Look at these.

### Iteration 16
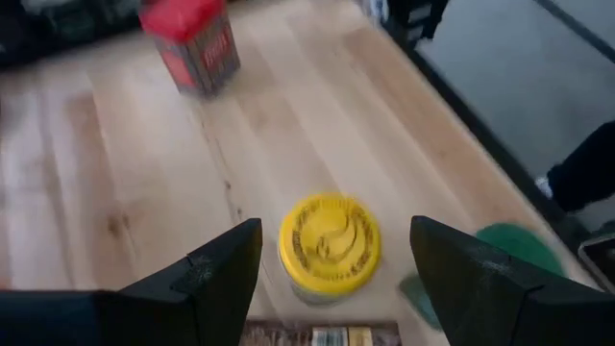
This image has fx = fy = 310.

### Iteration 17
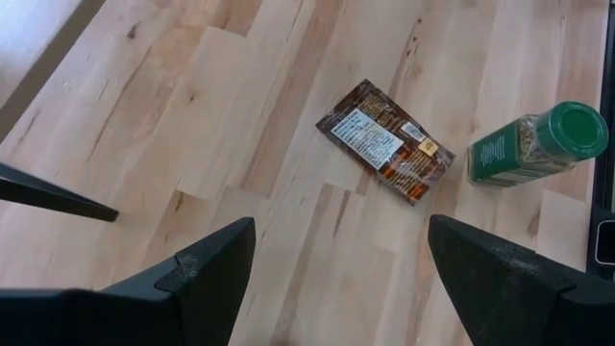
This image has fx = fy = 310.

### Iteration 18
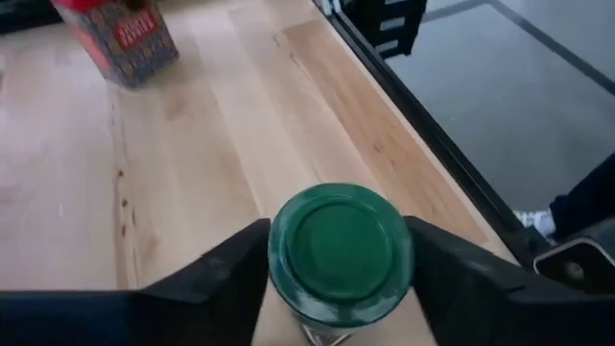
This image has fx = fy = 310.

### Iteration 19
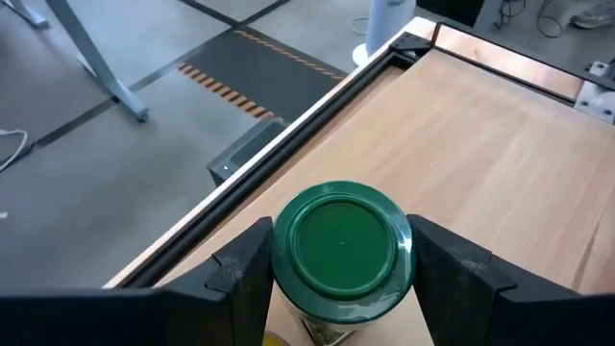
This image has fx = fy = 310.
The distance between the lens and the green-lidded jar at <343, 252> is 92 millimeters.
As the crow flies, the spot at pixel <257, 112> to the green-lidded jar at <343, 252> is 1620 millimeters.
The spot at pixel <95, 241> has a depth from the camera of 1238 millimeters.
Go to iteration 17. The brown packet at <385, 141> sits 310 millimeters from the camera.
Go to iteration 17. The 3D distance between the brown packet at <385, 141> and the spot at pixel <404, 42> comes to 131 millimeters.
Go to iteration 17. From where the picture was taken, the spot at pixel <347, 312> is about 279 millimeters away.
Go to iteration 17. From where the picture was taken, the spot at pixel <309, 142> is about 316 millimeters away.
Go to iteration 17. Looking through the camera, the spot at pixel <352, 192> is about 306 millimeters away.
